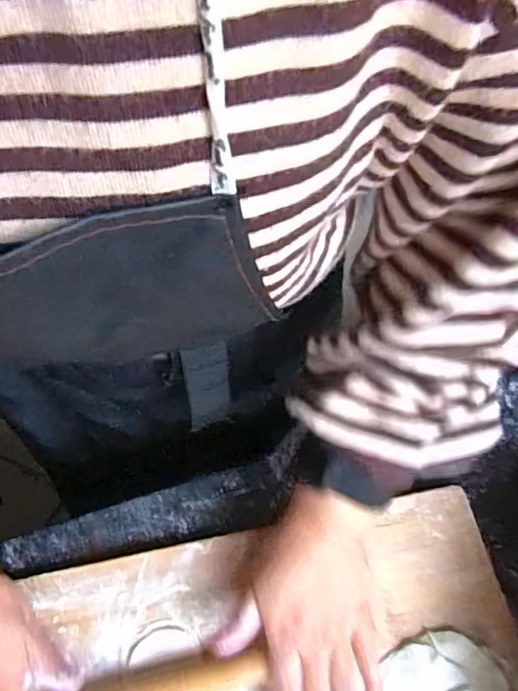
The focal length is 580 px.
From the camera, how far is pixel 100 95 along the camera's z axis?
0.164m

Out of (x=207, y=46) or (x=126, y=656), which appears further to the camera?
(x=126, y=656)

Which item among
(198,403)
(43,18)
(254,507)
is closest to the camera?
(43,18)

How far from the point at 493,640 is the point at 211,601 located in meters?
0.207

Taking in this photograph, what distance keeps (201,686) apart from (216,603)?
60 mm

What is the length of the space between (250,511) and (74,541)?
147 millimetres

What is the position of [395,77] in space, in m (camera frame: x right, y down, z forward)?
(0.046, -0.091, 0.202)

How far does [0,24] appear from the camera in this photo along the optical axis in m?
0.153

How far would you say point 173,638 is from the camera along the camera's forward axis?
0.420 metres

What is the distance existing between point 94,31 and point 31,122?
0.035 meters

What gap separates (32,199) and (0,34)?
0.048 m

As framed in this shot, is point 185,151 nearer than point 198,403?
Yes

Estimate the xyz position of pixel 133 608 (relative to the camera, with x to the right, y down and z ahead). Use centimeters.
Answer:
(-9.6, 20.0, 42.5)

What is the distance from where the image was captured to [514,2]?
0.586 ft

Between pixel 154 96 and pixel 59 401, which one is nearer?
pixel 154 96

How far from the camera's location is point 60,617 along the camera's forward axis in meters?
0.421

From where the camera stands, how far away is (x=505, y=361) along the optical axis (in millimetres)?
330

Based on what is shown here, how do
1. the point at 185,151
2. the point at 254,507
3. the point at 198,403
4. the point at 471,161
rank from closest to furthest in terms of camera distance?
the point at 185,151 < the point at 471,161 < the point at 198,403 < the point at 254,507

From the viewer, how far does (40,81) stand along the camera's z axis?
163 mm

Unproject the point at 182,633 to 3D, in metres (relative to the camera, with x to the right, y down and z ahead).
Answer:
(-0.057, 0.217, 0.421)

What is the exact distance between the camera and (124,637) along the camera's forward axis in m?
0.416

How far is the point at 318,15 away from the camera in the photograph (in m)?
0.161

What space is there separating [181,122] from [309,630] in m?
0.339
